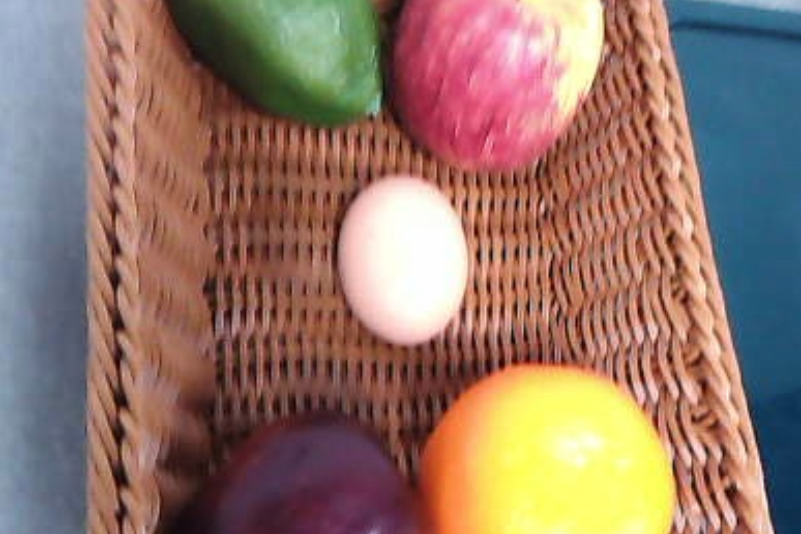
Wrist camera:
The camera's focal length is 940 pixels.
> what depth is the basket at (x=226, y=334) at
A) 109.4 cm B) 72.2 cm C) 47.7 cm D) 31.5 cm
D) 31.5 cm
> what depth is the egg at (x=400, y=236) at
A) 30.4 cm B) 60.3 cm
A) 30.4 cm
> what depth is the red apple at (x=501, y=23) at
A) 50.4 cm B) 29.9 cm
B) 29.9 cm
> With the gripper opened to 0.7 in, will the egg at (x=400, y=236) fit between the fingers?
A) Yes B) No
B) No
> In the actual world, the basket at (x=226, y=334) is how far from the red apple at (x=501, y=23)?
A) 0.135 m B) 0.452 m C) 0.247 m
A) 0.135 m
